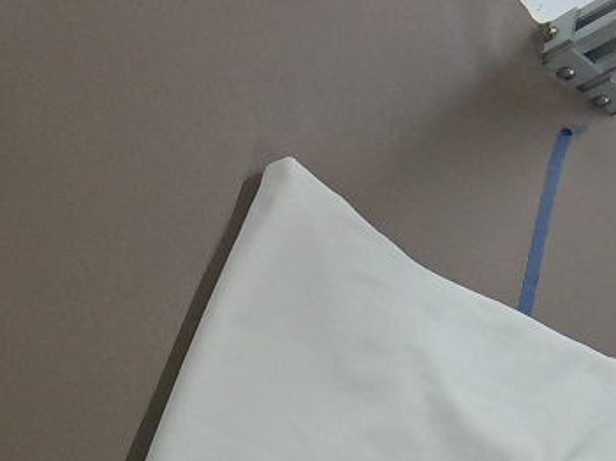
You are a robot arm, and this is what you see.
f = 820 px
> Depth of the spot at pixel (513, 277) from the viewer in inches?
18.0 inches.
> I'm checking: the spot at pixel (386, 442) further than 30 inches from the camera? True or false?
False.
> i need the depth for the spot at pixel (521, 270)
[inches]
18.2 inches.
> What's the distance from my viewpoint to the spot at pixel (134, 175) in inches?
13.7 inches.
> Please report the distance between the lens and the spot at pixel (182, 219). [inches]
14.0 inches.
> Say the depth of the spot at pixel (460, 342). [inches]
16.7 inches.
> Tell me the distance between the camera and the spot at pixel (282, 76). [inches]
16.0 inches.
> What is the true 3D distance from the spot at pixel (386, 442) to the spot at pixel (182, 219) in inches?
5.6 inches.
